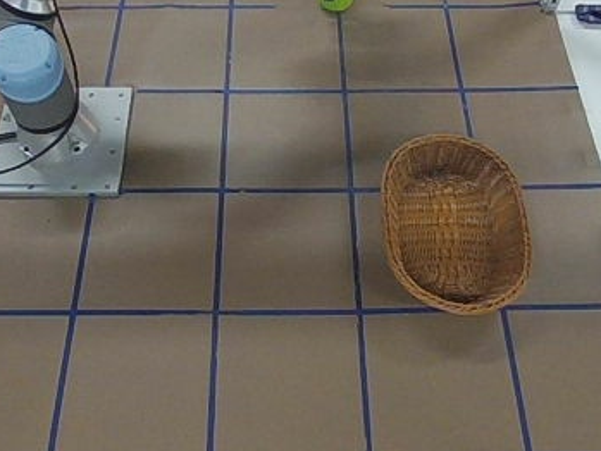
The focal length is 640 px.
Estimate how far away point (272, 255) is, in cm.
111.6
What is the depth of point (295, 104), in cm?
128.4
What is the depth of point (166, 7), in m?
1.415
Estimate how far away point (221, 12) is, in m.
1.413
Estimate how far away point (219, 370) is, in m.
1.016
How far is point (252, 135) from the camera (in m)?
1.247
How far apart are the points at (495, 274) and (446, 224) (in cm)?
12.0
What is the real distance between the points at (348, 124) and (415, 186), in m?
0.193
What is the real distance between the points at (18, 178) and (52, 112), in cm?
16.8
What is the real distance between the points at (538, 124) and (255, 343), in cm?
70.6
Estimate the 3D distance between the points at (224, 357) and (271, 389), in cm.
9.2
